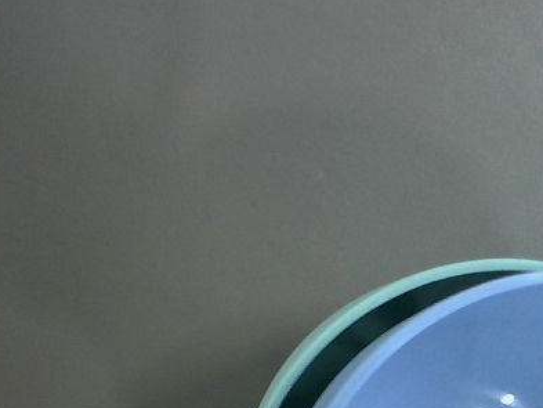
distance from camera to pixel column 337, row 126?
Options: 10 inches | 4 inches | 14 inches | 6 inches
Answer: 10 inches
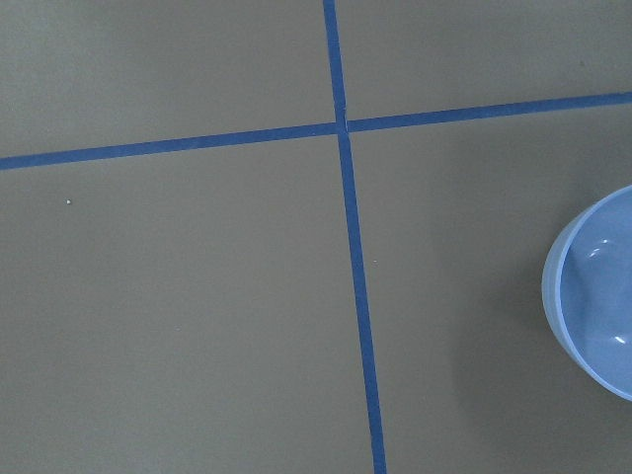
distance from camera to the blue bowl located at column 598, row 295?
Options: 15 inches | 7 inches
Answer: 15 inches
